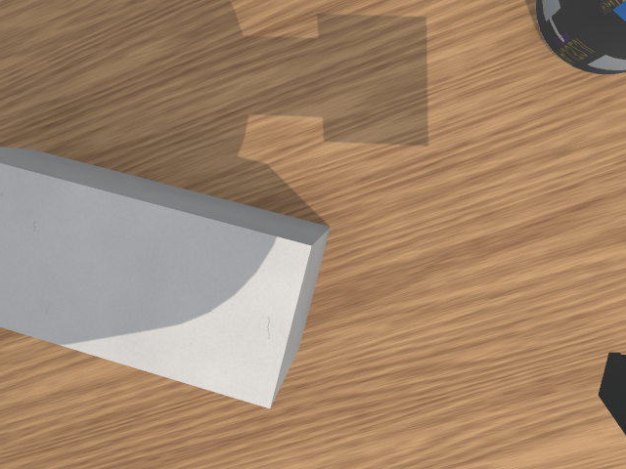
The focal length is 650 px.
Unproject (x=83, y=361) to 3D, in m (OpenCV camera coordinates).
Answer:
(-0.102, 0.056, 0.285)

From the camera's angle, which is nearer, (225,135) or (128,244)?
(128,244)

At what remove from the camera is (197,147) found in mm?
270

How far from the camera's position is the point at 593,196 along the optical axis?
25.6cm

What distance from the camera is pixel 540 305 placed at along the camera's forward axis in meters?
0.26

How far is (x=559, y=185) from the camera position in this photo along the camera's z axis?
257mm

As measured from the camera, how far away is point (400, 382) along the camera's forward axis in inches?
10.65

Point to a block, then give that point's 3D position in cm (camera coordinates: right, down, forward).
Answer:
(110, 265), at (-6.4, 1.0, 20.4)

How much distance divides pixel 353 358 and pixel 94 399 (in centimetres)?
11.7

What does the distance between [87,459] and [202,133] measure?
155 millimetres

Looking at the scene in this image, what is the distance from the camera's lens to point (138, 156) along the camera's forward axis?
0.27m

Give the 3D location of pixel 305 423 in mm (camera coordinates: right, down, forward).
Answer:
(-3, 80, 276)

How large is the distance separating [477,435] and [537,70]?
0.479 feet

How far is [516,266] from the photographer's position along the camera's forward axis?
0.858ft

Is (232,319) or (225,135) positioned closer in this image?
(232,319)

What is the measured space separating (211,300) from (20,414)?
14.9 cm

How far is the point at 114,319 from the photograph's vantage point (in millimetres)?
206
